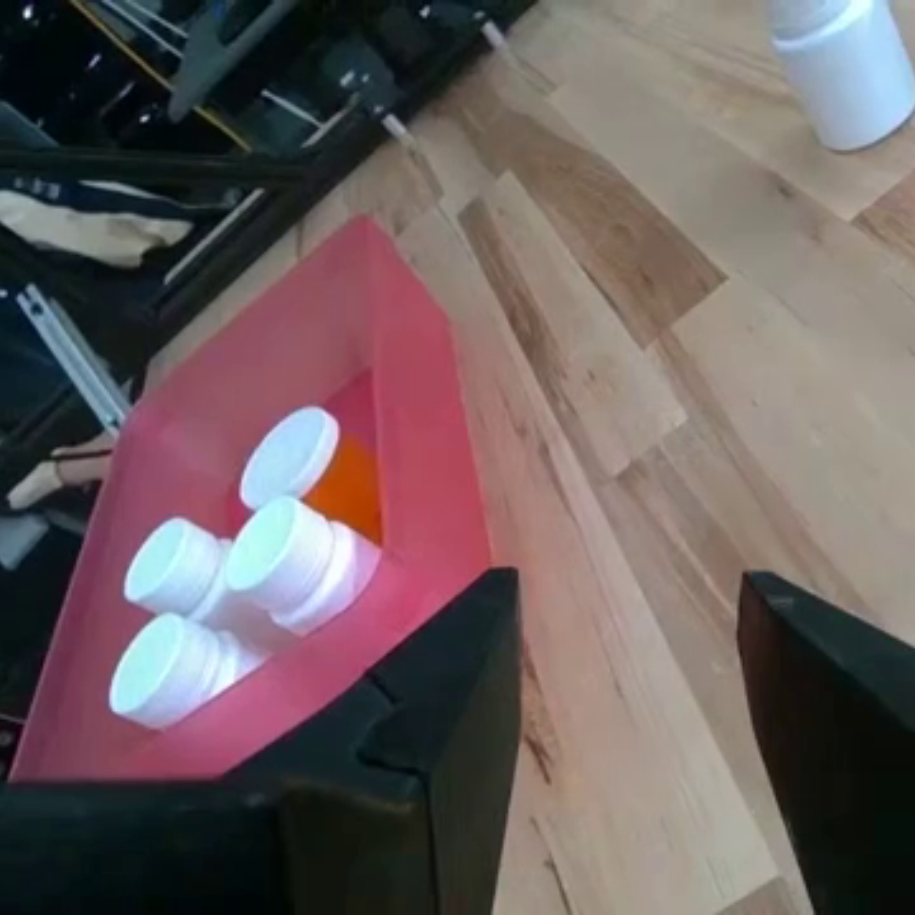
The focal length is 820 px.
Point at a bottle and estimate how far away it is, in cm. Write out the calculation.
Position in the image: (303, 560)
Opposite edges: (267, 608), (330, 522)
Size in pixels = √((330 − 267)² + (608 − 522)²) = 107 px
Actual size ≈ 3.5 cm
Depth = focal length × actual size / size in pixels = 820 × 3.5 / 107 = 26.8 cm
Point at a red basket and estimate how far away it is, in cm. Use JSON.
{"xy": [336, 344], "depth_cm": 45.3}
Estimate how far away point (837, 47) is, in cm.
29.6
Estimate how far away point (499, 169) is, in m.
0.520
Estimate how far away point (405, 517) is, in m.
0.265
